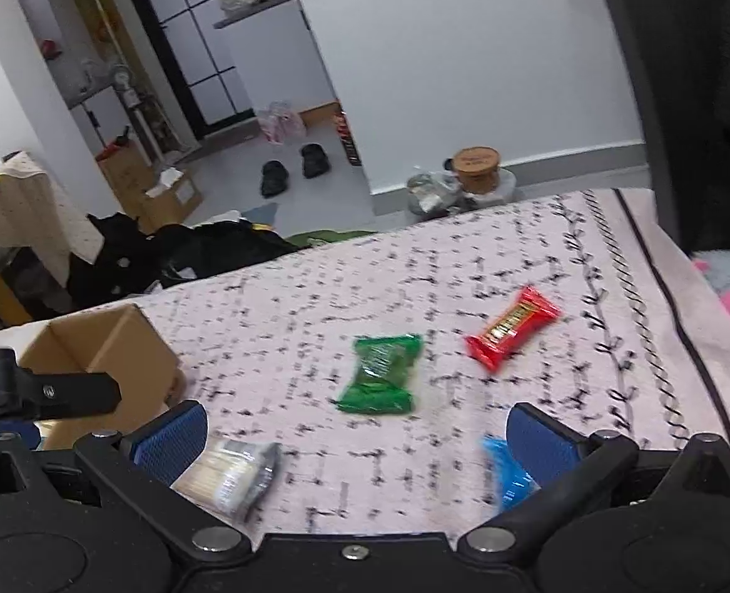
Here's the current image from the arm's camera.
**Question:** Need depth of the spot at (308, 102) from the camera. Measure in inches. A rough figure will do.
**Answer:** Its depth is about 97in.

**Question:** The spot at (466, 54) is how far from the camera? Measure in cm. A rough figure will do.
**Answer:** Close to 115cm.

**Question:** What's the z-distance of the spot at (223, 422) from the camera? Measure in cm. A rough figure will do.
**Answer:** 37cm or so.

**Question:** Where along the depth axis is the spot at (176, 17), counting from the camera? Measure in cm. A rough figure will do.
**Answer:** Depth: 257cm.

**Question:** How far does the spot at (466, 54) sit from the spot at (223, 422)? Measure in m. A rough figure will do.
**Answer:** The distance is about 1.17m.

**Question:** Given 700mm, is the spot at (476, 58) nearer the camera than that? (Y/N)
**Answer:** N

